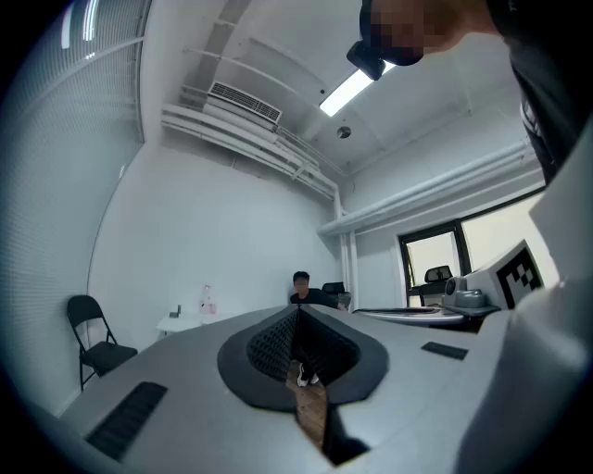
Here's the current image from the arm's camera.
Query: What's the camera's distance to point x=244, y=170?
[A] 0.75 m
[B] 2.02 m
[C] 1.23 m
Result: B
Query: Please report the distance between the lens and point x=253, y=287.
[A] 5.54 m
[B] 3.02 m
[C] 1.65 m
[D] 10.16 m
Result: C
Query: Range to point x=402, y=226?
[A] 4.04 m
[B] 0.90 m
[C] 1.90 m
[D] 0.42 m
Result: C
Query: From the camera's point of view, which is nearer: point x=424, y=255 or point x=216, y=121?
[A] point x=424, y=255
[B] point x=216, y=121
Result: B
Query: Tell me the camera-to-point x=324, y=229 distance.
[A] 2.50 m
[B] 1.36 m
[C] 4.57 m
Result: A
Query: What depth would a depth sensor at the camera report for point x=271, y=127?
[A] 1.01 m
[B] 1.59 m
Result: B
